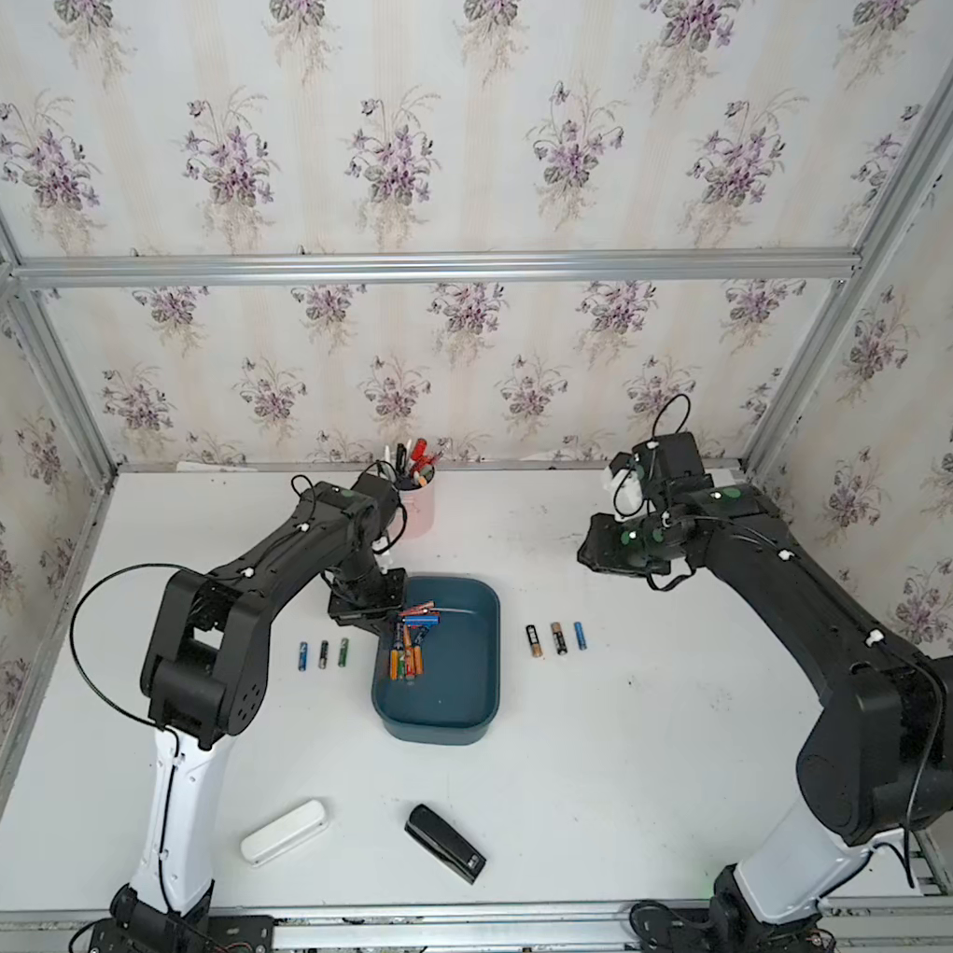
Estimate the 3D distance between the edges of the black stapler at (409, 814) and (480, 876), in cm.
10.4
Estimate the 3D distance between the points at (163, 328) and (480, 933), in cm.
93.6
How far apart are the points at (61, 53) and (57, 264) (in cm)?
26.1
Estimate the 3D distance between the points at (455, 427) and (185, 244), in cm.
52.2
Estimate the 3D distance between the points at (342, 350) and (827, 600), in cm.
78.9
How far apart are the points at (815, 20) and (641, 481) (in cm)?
57.1
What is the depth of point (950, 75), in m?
0.80
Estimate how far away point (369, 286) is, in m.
1.02
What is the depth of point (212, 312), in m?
1.04
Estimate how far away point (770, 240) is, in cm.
97.1
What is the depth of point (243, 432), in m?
1.21
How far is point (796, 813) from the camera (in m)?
0.56
